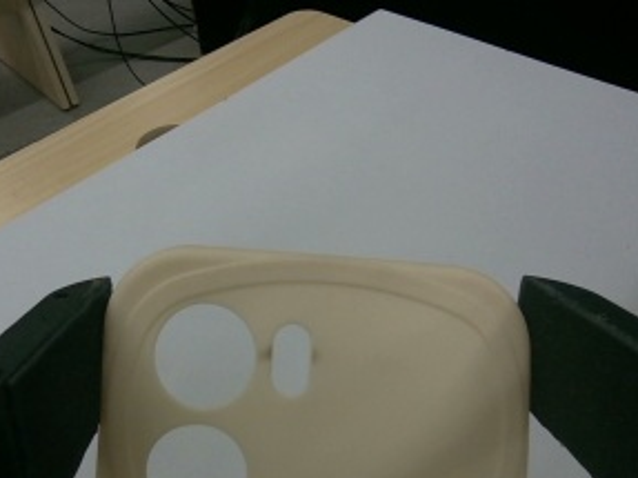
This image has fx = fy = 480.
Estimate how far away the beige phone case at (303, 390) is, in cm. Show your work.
Actual size ≈ 7.7 cm
Edge pixels: (103, 390), (527, 390)
Size in pixels = 527 − 103 = 424 px
Depth = focal length × actual size ÷ size in pixels = 480 × 7.7 ÷ 424 = 8.7 cm
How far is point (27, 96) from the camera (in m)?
1.62
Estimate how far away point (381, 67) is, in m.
0.38
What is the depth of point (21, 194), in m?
0.34
